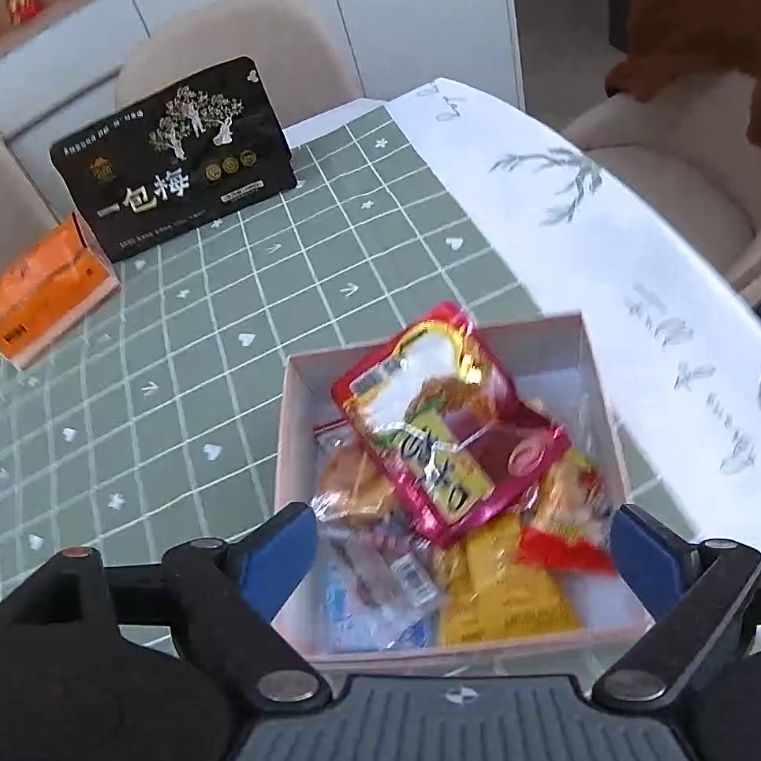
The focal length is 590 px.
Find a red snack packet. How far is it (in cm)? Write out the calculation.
Location: (434, 405)
Edge pixels: (381, 471), (511, 380)
Size in pixels = √((511 - 381)² + (471 - 380)²) = 159 px
Actual size ≈ 9.5 cm
Distance from the camera = focal length × actual size / size in pixels = 590 × 9.5 / 159 = 35.3 cm
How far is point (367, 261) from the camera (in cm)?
51.7
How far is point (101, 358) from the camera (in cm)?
50.5
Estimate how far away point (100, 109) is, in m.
1.063
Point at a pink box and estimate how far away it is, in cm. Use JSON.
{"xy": [547, 356], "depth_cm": 39.7}
